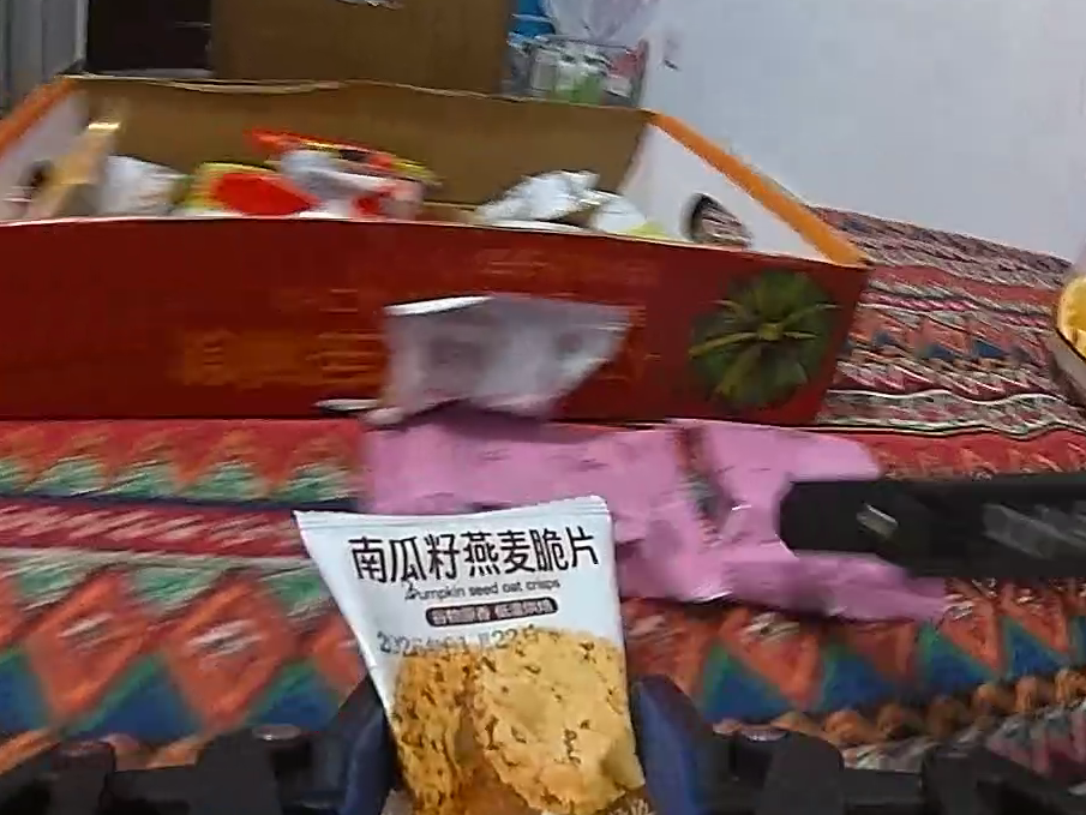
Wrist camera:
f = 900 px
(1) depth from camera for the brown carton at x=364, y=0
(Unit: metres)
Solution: Roughly 0.999m from the viewpoint.
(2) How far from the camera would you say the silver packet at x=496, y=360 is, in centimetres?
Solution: It's about 24.4cm away.
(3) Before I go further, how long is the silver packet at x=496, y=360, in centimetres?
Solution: I'd guess 6.4cm.
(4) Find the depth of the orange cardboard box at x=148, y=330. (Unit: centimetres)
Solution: Maybe 25.5cm.
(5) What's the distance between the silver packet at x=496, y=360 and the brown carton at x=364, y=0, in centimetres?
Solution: About 95.9cm apart.
